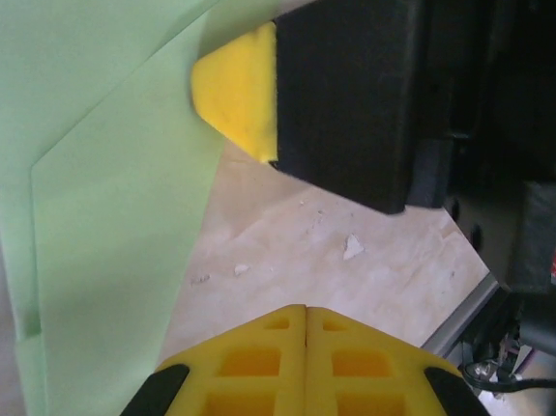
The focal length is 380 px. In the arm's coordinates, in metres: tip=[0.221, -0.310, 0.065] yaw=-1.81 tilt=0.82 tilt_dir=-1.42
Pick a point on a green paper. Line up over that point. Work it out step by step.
Green paper: at (121, 186)
Where the gripper would land: (199, 269)
Offset right in the picture ≈ -0.024 m
Offset up in the picture ≈ 0.031 m
Picture right, in the arm's axes = (cos(yaw), sin(yaw)) = (cos(-1.81), sin(-1.81)) = (-0.237, -0.972)
Picture up, in the arm's axes = (-sin(yaw), cos(yaw)) = (0.972, -0.237)
Move = offset right * picture right + offset up * picture up = -0.024 * (-0.237, -0.972) + 0.031 * (0.972, -0.237) = (0.036, 0.016) m
Goal = tip + move = (0.221, -0.310) + (0.036, 0.016) = (0.257, -0.294) m
Length of the move = sqrt(0.036^2 + 0.016^2) = 0.039 m
Lined up to begin with (within 0.02 m)? 0.039 >= 0.02, so no
